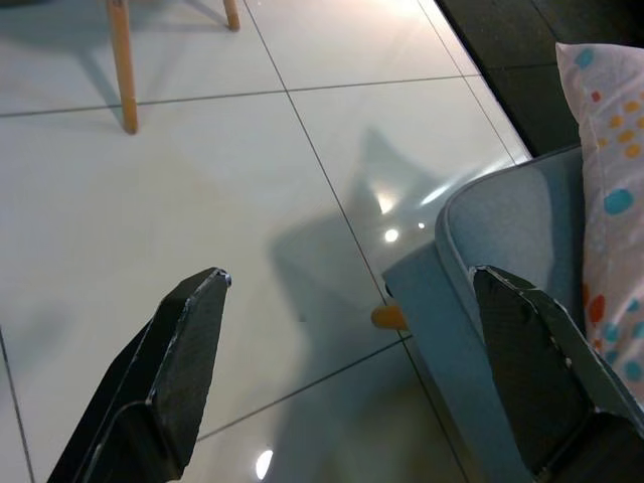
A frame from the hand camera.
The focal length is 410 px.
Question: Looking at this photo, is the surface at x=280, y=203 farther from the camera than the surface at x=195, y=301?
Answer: Yes.

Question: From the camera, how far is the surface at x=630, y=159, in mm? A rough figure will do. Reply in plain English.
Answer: Seen from the camera, the surface at x=630, y=159 lies at a depth of 444 mm.

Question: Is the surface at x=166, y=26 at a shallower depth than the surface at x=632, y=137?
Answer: No.

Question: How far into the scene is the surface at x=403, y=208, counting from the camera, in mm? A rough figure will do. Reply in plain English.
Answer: The distance between the camera and the surface at x=403, y=208 comes out to 950 mm.

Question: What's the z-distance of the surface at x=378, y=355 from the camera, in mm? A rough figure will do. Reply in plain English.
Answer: Looking through the camera, the surface at x=378, y=355 is about 794 mm away.

